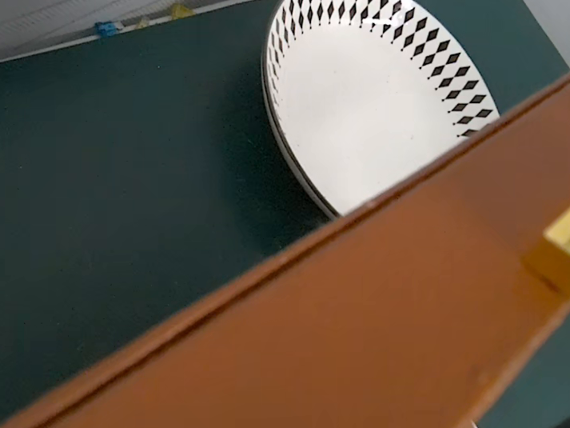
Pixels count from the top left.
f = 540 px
In this image, the depth of the spot at pixel (x=430, y=22) is roughly 0.421m.
Looking at the spot at pixel (x=78, y=62) and the spot at pixel (x=90, y=406), the one further back is the spot at pixel (x=78, y=62).
The depth of the spot at pixel (x=464, y=218) is 0.087m.
The spot at pixel (x=211, y=127) appears at a camera distance of 0.335m.
The direct distance between the spot at pixel (x=90, y=406) and the spot at pixel (x=430, y=22) works out to 0.419m.
